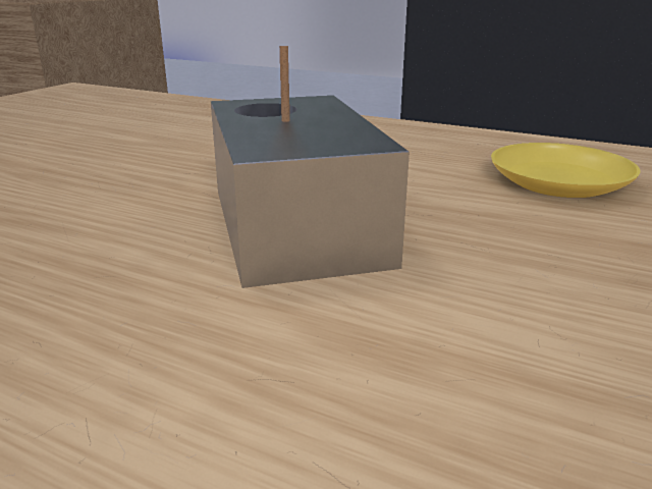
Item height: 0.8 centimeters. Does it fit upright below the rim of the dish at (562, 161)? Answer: yes
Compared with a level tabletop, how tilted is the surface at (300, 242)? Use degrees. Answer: approximately 90°
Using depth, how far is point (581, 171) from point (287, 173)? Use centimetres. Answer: approximately 30.1 centimeters
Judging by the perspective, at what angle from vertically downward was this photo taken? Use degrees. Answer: approximately 64°
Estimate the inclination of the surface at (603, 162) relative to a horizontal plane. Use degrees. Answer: approximately 43°
